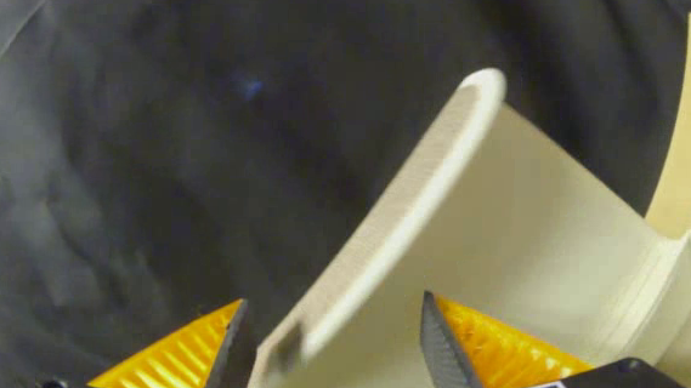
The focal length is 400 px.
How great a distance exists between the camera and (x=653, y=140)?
1.658 feet

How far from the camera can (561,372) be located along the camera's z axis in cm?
8.6

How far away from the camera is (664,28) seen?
45.0 cm

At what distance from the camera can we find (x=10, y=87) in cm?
28.3

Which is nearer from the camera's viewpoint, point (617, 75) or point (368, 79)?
point (368, 79)

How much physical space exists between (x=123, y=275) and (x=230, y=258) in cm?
11.6

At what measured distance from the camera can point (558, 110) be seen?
495mm

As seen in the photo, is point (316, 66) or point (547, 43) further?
point (547, 43)

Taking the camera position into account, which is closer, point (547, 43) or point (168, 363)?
point (168, 363)

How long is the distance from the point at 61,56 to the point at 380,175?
363 millimetres

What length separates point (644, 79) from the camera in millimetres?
489

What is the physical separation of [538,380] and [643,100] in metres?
0.636

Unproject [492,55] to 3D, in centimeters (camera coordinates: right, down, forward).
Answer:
(18.3, -19.1, 43.8)

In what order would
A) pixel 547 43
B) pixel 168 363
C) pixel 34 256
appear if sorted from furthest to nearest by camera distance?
pixel 547 43 > pixel 34 256 > pixel 168 363

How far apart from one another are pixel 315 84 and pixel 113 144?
212mm

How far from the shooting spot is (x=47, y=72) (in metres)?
0.295

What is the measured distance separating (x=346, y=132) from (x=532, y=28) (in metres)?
0.311

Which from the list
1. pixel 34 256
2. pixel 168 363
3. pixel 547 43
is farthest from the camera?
pixel 547 43

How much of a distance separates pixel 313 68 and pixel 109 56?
20.7cm

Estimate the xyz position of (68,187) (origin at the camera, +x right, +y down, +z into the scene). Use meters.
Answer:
(-0.270, 0.002, 0.323)

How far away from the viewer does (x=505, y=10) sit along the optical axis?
42.8 cm

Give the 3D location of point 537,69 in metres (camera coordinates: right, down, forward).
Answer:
(0.262, -0.185, 0.468)

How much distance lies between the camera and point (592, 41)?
0.463 metres
